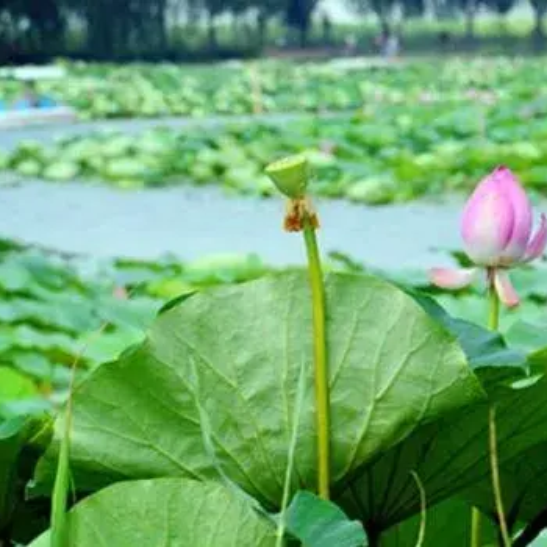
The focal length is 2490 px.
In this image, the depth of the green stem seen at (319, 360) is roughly 2.50 m.
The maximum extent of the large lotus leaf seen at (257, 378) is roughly 0.42 m.
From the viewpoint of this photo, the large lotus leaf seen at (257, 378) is 2.56 m away.
